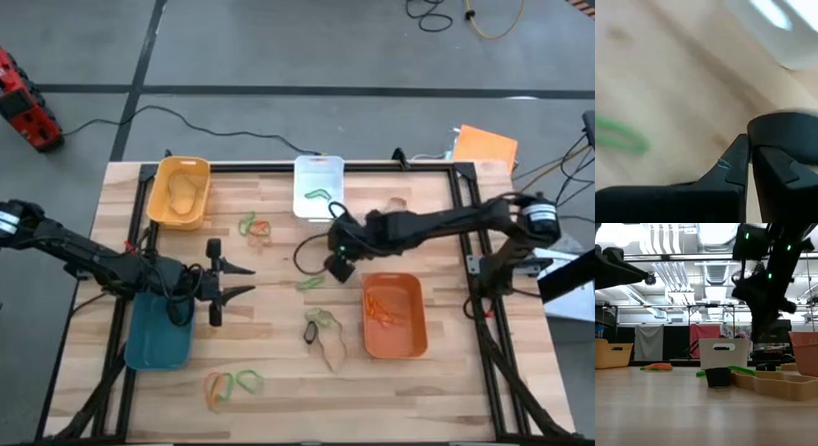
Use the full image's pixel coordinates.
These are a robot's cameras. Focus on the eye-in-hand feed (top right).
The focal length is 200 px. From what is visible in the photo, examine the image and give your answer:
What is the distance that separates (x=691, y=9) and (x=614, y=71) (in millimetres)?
94

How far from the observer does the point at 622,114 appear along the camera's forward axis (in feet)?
0.636

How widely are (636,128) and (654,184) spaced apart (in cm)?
5.2

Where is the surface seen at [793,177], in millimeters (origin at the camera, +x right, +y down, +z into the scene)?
(27, 21, 60)

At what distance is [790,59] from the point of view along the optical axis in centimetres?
16.2

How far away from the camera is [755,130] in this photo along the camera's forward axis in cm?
10.1

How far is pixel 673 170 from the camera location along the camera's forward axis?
0.605 feet

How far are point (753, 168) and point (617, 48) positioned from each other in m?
0.173

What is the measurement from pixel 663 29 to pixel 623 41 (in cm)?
3.9

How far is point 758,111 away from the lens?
18.5cm

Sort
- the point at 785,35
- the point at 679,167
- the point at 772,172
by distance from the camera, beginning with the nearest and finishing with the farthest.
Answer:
the point at 772,172 < the point at 785,35 < the point at 679,167

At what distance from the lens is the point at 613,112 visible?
0.194 metres

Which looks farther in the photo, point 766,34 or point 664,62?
point 664,62

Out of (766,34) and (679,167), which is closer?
(766,34)

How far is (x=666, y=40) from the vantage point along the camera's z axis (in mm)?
199

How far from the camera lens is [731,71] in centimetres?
19.1

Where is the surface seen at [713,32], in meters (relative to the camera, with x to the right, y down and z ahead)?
(0.007, -0.077, 0.197)

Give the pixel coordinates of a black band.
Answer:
(802, 137)
